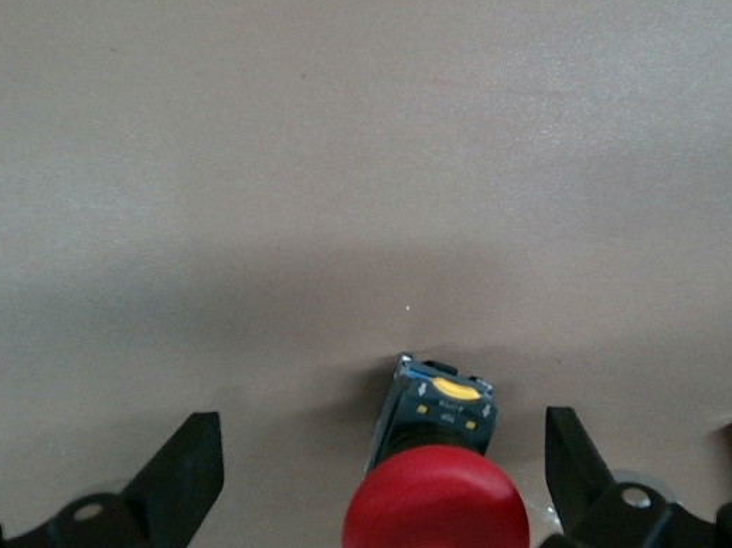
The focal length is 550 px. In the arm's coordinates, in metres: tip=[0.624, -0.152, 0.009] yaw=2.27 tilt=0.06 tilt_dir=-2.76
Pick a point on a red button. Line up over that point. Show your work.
Red button: pixel (429, 504)
Where the gripper would land: (386, 421)
Error right in the picture ~ 0.011 m
Error up in the picture ~ 0.001 m
Picture right, in the arm's axes = (cos(yaw), sin(yaw)) = (cos(2.27), sin(2.27)) = (-0.644, 0.765)
Picture up, in the arm's axes = (-sin(yaw), cos(yaw)) = (-0.765, -0.644)
Move = error right * picture right + error up * picture up = 0.011 * (-0.644, 0.765) + 0.001 * (-0.765, -0.644) = (-0.008, 0.008) m
Goal = tip + move = (0.624, -0.152) + (-0.008, 0.008) = (0.616, -0.144) m
Distance to move = sqrt((-0.008)**2 + 0.008**2) = 0.011 m
Lined up before the move (within 0.02 m)? 0.011 < 0.02, so yes
